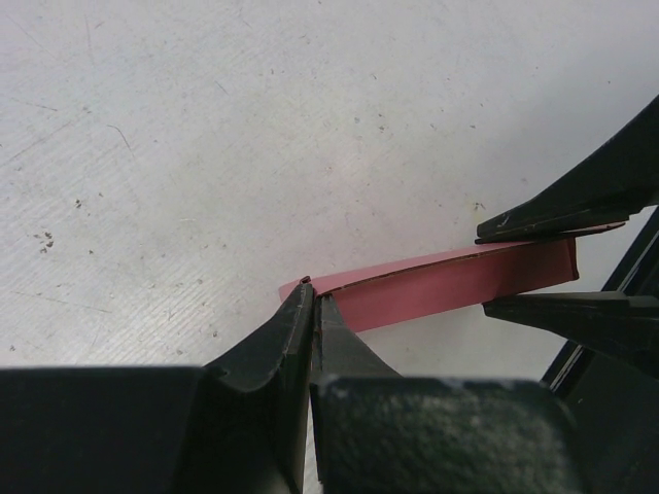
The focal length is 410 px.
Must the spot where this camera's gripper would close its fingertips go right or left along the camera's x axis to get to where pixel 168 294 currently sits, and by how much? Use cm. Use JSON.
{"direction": "left", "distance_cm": 8.2}

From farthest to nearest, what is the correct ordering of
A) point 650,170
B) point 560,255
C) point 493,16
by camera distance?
point 493,16
point 560,255
point 650,170

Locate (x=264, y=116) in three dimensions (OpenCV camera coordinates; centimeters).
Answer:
(-4.0, -8.6, 25.8)

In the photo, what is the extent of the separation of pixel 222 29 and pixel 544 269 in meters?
0.243

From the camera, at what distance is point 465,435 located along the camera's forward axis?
1.19 inches

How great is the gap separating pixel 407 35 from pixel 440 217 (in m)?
0.141

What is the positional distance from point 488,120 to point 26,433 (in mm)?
321

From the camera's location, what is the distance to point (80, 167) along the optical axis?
0.745ft

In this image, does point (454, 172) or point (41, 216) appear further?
point (454, 172)

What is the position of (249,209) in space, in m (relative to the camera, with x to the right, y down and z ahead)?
(-0.047, -0.025, 0.243)

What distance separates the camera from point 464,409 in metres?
0.031

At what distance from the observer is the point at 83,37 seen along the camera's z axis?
24.4 centimetres

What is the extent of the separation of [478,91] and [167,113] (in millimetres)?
220

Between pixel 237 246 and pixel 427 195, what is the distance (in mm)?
130

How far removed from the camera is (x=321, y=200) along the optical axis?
0.254m

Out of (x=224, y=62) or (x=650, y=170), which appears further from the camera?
(x=224, y=62)

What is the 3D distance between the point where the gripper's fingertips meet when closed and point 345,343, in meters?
0.058

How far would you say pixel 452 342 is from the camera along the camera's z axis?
0.826 feet

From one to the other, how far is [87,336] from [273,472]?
0.595 ft

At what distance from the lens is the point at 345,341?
0.308ft

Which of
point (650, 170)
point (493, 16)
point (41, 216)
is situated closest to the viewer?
point (650, 170)

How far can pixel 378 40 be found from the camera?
291mm

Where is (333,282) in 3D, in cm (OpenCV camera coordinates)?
(0.2, 1.2, 15.3)

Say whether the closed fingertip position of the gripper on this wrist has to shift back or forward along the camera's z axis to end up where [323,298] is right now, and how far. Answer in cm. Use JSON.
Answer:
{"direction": "back", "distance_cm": 1.9}

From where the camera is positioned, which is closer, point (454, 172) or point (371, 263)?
point (371, 263)

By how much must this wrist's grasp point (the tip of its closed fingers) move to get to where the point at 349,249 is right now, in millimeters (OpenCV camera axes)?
(19, -18, 101)

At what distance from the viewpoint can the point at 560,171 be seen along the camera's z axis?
0.300 metres
